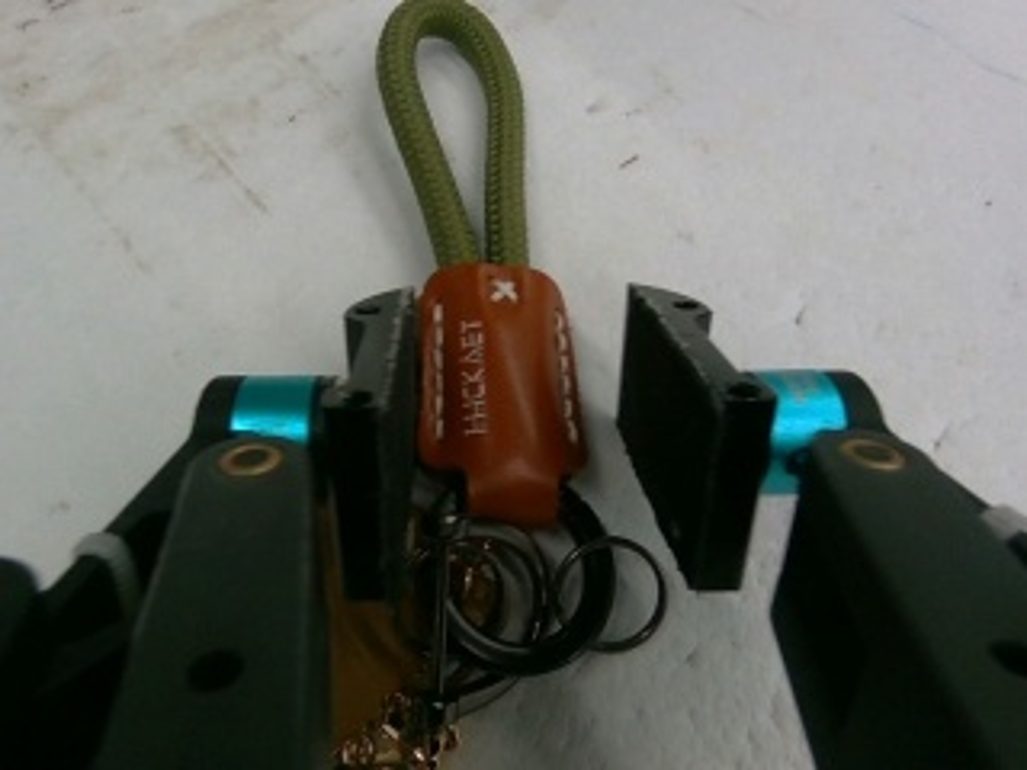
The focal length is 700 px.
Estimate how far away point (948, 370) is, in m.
0.112
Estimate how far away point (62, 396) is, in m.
0.110
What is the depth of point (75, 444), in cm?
10.7
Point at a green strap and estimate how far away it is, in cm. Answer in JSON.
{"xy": [454, 239], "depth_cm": 11.6}
